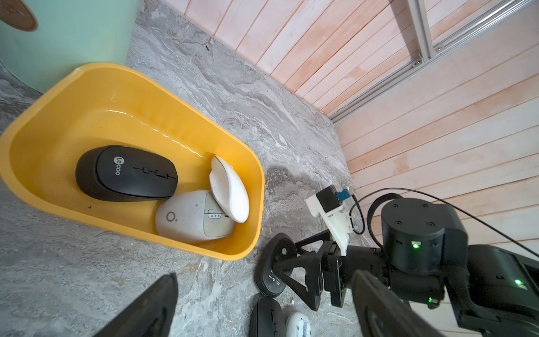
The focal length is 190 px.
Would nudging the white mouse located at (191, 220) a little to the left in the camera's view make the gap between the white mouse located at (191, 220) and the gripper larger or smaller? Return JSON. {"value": "larger"}
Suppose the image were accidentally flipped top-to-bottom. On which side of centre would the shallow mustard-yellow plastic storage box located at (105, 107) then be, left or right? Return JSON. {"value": "left"}
